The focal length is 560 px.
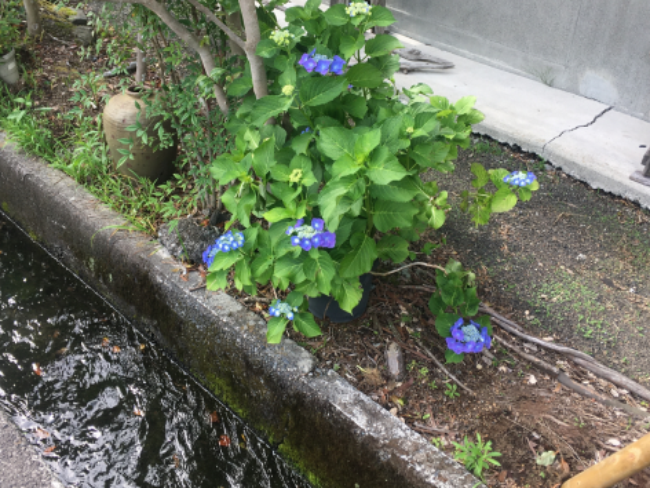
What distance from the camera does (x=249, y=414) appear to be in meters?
2.50

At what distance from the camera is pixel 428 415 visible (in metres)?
2.12

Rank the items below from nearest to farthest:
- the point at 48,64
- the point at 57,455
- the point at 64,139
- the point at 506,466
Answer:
the point at 506,466 → the point at 57,455 → the point at 64,139 → the point at 48,64

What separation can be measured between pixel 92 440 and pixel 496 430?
1.72 metres

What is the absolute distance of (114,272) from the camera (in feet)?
9.80

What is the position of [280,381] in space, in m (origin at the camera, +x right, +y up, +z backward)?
(-0.18, -0.55, -2.24)

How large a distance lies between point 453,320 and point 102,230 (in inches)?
73.8

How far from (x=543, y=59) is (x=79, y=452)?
162 inches

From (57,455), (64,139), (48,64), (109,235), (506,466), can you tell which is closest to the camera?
(506,466)

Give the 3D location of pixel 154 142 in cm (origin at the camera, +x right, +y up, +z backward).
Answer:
(-98, 58, -325)

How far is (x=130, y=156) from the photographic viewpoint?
9.91ft

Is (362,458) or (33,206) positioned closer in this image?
(362,458)

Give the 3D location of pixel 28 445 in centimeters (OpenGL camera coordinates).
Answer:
(-107, -73, -204)

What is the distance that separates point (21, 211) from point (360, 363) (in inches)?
100

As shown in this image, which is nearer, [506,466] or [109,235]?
[506,466]

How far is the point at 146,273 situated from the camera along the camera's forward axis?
278 centimetres

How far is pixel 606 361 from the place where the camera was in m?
2.37

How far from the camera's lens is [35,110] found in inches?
150

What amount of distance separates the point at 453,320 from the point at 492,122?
2.02 meters

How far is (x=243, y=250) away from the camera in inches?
83.6

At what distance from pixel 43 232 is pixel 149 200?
842 mm

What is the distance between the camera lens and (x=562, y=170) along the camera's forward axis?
353 centimetres

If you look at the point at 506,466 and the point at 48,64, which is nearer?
the point at 506,466
